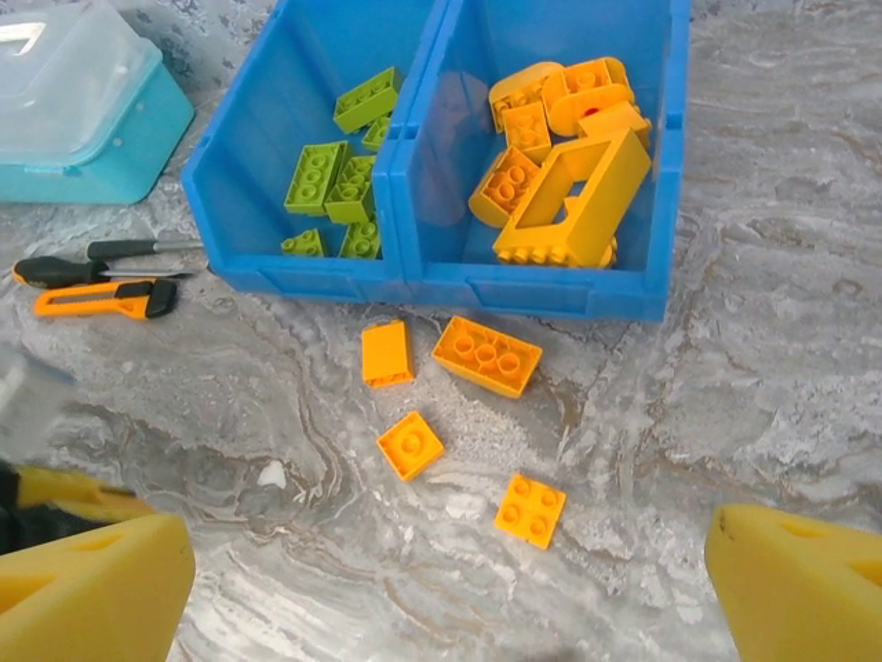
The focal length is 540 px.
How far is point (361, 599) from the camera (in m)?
0.307
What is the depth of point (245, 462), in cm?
36.9
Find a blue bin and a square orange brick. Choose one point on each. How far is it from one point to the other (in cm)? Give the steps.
Blue bin: pixel (463, 44), depth ≈ 36.8 cm
Square orange brick: pixel (387, 366), depth ≈ 35.8 cm
Gap across the image ≈ 22.6 cm
Depth gap = 36.8 - 35.8 = 1.0 cm
Total distance = √(gap across the image² + depth gap²) = √(22.6² + 1.0²) = 22.6 cm
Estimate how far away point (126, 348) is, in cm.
45.0
